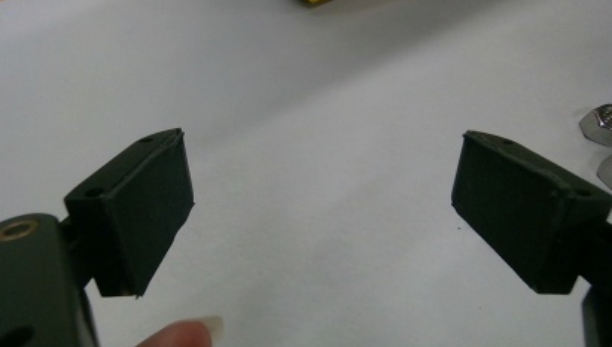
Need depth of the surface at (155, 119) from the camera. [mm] 207
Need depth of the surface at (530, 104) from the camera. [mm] 206
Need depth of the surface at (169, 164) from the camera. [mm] 87
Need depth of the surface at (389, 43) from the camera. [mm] 240
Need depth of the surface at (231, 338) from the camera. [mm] 142
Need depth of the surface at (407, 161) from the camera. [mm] 187
